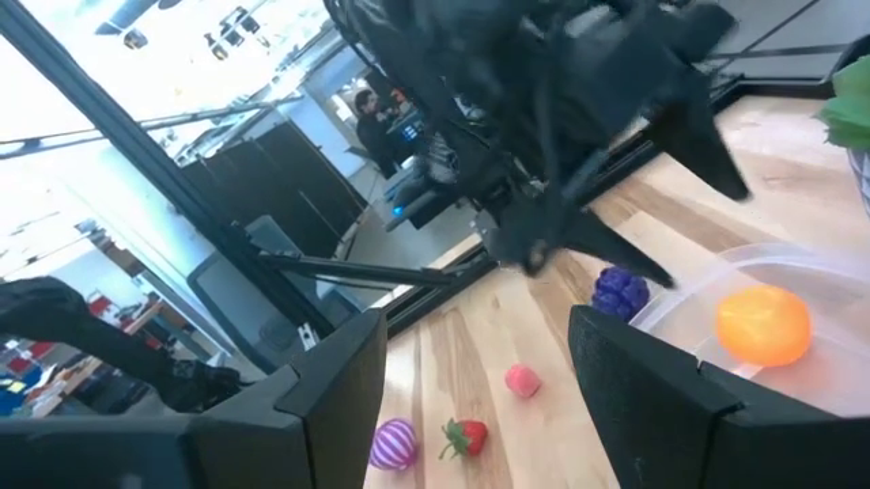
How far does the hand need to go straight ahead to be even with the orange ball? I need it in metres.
around 0.157 meters
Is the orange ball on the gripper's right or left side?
right
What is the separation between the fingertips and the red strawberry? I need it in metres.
around 0.342 meters
